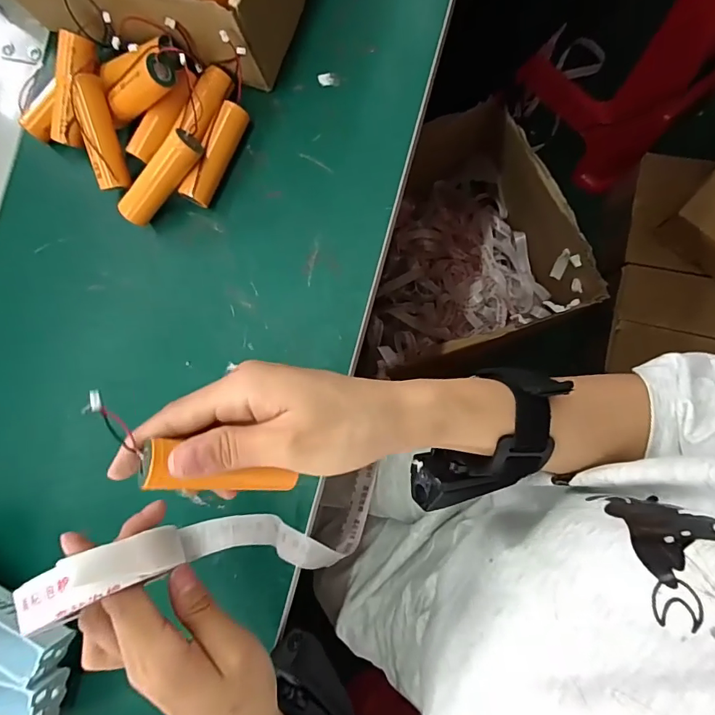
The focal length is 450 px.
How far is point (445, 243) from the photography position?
88.7 cm

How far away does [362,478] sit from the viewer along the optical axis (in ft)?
1.496

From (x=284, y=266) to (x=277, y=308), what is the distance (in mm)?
30

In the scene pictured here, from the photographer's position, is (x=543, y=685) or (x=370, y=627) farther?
(x=370, y=627)

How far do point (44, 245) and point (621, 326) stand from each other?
2.859 ft

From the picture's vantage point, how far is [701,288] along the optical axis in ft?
2.605

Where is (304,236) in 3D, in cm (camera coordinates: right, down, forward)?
(-3.7, -8.6, 32.1)

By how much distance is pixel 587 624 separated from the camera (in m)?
0.189

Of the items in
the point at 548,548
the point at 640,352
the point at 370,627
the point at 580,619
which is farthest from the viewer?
the point at 640,352

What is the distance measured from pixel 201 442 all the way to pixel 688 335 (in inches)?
35.66

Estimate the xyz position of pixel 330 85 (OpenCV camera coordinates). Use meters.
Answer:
(-0.019, -0.196, 0.325)

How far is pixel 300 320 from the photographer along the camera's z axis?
1.037 ft

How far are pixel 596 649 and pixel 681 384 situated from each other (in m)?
0.154

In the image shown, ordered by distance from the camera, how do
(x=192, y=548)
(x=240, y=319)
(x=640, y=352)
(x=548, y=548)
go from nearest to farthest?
(x=548, y=548), (x=192, y=548), (x=240, y=319), (x=640, y=352)

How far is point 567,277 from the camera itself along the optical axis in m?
0.741

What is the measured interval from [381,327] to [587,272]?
348 mm

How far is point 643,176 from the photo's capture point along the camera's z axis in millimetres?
805

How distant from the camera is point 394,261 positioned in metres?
0.855

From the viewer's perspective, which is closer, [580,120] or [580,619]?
[580,619]

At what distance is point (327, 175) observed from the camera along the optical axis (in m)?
0.321

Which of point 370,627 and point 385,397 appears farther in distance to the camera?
point 370,627

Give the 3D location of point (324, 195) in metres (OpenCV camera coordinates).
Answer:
(-0.023, -0.115, 0.321)

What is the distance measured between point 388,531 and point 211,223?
0.360 meters
